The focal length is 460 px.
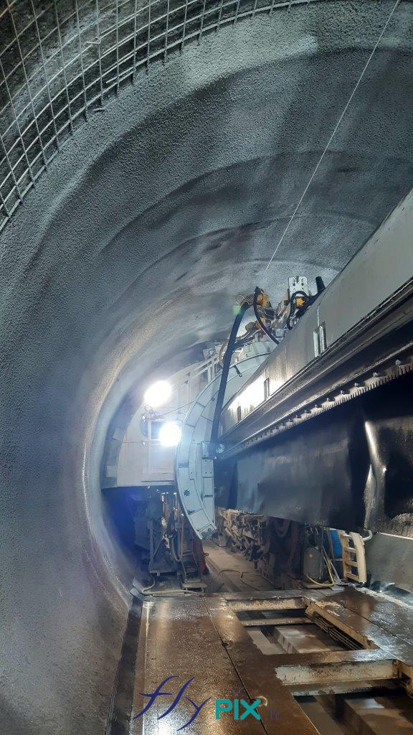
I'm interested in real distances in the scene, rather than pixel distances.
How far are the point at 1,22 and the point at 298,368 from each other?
78.7 inches

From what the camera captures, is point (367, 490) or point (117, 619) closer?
point (367, 490)

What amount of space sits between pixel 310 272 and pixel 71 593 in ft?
12.7

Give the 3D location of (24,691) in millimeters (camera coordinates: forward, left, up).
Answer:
(2088, 827, -1472)

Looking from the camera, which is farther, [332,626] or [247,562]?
[247,562]

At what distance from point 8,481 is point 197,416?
3010 mm

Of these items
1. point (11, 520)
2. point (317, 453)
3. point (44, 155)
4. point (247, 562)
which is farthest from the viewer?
point (247, 562)

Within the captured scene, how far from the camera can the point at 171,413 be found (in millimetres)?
6121

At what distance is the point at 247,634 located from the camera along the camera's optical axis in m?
3.57

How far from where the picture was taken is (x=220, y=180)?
10.3 ft

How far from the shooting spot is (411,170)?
3359 millimetres

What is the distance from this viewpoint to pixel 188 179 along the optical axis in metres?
2.91

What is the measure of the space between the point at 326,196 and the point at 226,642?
3.57 metres

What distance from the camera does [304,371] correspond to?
2312 millimetres

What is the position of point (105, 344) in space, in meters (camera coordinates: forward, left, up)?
(3.65, 0.80, 0.18)

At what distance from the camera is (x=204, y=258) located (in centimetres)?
432

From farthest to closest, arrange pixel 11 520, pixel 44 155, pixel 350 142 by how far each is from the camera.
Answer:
pixel 350 142, pixel 11 520, pixel 44 155

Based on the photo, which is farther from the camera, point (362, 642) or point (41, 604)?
point (362, 642)

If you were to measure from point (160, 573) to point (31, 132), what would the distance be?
5916mm

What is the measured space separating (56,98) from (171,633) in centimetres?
362

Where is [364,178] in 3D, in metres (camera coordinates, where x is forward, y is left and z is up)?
(3.54, -1.22, 1.46)

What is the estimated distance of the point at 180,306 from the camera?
5.32 meters

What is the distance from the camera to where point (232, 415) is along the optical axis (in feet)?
16.1
